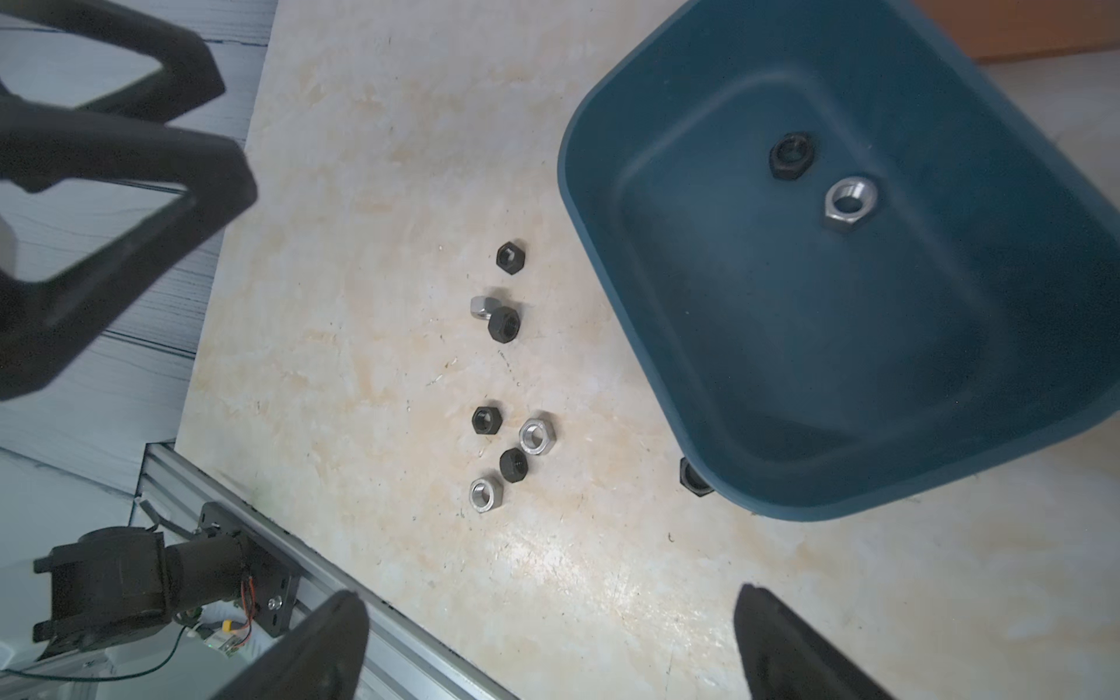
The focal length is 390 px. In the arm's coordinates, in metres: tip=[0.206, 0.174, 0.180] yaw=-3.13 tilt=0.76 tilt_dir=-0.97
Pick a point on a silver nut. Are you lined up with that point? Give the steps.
Silver nut: pixel (853, 195)
Where the gripper would land, going straight down: (682, 500)
Error right in the picture: about 0.099 m
Error up in the picture: about 0.159 m
Picture right, in the arm's axes = (cos(yaw), sin(yaw)) = (cos(-3.13), sin(-3.13)) = (-1.000, -0.012)
Picture up, in the arm's axes = (-sin(yaw), cos(yaw)) = (0.012, -1.000)
Move = error right * picture right + error up * picture up = 0.099 * (-1.000, -0.012) + 0.159 * (0.012, -1.000) = (-0.097, -0.160) m
Goal = tip + move = (0.206, 0.174) + (-0.097, -0.160) = (0.109, 0.014) m
Distance to move = sqrt((-0.097)^2 + (-0.160)^2) = 0.187 m
Lined up (within 0.02 m)? 0.187 >= 0.02, so no
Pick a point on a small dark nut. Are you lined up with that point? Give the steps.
Small dark nut: pixel (511, 462)
Where the gripper would land, going straight down: (682, 500)
Error right in the picture: about -0.114 m
Error up in the picture: about 0.018 m
Picture right, in the arm's axes = (cos(yaw), sin(yaw)) = (cos(-3.13), sin(-3.13)) = (-1.000, -0.012)
Picture up, in the arm's axes = (-sin(yaw), cos(yaw)) = (0.012, -1.000)
Move = error right * picture right + error up * picture up = -0.114 * (-1.000, -0.012) + 0.018 * (0.012, -1.000) = (0.114, -0.017) m
Goal = tip + move = (0.206, 0.174) + (0.114, -0.017) = (0.320, 0.157) m
Distance to move = sqrt(0.114^2 + (-0.017)^2) = 0.115 m
Lined up (within 0.02 m)? 0.115 >= 0.02, so no
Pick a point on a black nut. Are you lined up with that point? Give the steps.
Black nut: pixel (791, 154)
Where the gripper would land, going straight down: (682, 500)
Error right in the picture: about 0.071 m
Error up in the picture: about 0.188 m
Picture right, in the arm's axes = (cos(yaw), sin(yaw)) = (cos(-3.13), sin(-3.13)) = (-1.000, -0.012)
Picture up, in the arm's axes = (-sin(yaw), cos(yaw)) = (0.012, -1.000)
Move = error right * picture right + error up * picture up = 0.071 * (-1.000, -0.012) + 0.188 * (0.012, -1.000) = (-0.069, -0.189) m
Goal = tip + move = (0.206, 0.174) + (-0.069, -0.189) = (0.137, -0.015) m
Distance to move = sqrt((-0.069)^2 + (-0.189)^2) = 0.201 m
Lined up (within 0.02 m)? 0.201 >= 0.02, so no
